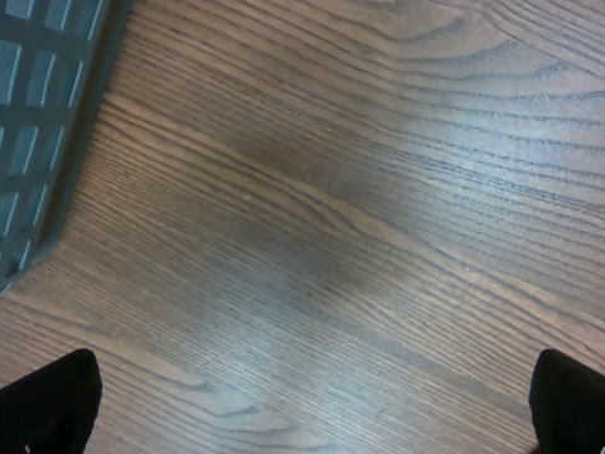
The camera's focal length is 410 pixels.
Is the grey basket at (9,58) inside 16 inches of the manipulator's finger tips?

yes

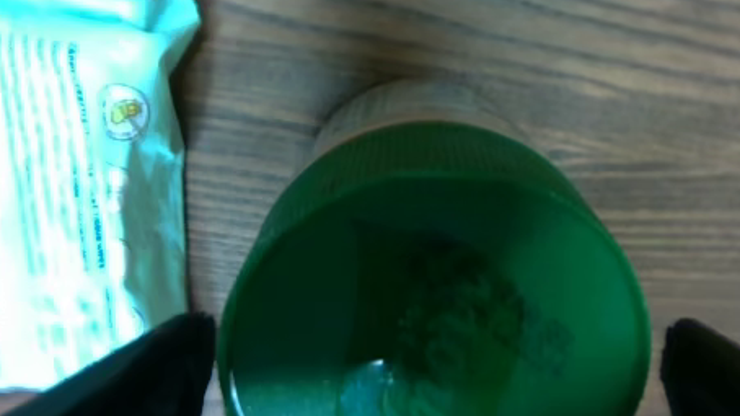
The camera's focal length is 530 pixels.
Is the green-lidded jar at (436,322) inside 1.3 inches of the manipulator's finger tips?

yes

